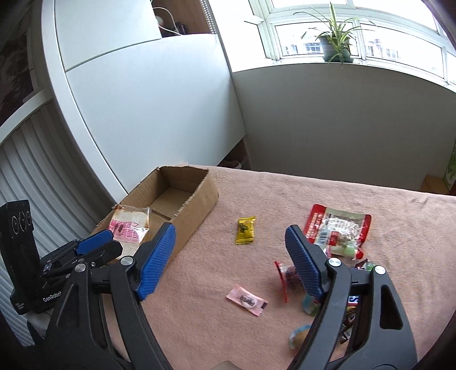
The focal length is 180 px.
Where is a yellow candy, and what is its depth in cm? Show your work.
Location: (245, 230)
Edges: (244, 244), (246, 217)
Span in pixels = √((246 − 244)² + (244 − 217)²) = 27 px
True span ≈ 4.3 cm
Distance from the camera = focal length × true span ÷ span in pixels = 180 × 4.3 ÷ 27 = 28.7 cm
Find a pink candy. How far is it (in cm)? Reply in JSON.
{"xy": [247, 299], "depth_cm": 17.7}
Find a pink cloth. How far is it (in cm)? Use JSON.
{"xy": [285, 193], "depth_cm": 30.7}
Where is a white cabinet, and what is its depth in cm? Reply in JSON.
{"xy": [142, 100], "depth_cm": 39.3}
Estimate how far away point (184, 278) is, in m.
0.223
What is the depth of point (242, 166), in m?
0.949
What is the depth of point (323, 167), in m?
0.745
